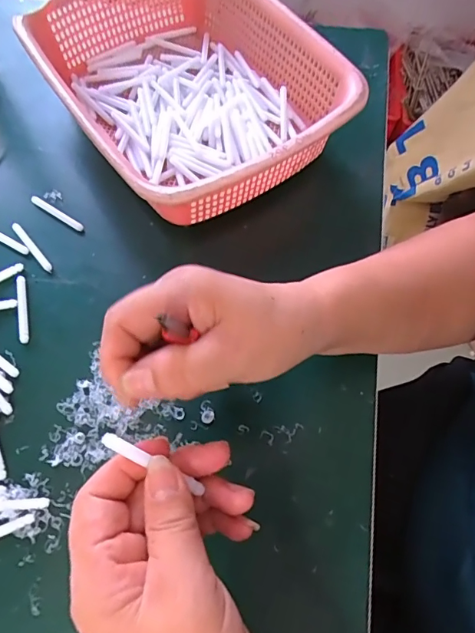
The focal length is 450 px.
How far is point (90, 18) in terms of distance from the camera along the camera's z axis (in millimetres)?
439

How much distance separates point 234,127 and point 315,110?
0.254ft

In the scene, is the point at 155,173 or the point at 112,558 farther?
the point at 155,173

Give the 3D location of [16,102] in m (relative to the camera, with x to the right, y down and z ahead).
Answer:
(-0.241, -0.233, 0.480)

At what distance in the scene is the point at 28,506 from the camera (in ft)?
0.981

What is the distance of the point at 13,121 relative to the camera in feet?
1.552

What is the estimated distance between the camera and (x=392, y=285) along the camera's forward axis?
0.956ft

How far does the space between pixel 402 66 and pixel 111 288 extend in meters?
1.350

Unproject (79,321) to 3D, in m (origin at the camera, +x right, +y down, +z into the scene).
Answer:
(-0.127, 0.004, 0.359)

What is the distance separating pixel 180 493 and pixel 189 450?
0.96 inches

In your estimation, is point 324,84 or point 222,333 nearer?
point 222,333

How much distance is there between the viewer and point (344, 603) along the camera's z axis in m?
0.280

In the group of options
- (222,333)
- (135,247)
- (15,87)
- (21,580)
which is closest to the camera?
(222,333)

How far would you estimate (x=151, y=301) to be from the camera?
21.6cm

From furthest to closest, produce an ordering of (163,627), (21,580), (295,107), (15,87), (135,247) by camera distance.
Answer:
(15,87), (295,107), (135,247), (21,580), (163,627)

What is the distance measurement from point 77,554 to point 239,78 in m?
0.433

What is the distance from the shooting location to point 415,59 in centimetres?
131.9

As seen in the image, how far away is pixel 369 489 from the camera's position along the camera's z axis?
30.8cm

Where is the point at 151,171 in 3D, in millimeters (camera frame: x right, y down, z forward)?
(-78, -131, 401)

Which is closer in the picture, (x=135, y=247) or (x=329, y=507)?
(x=329, y=507)

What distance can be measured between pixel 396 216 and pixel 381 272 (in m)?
0.919

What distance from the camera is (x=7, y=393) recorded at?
0.331 meters

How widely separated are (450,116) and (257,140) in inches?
34.60
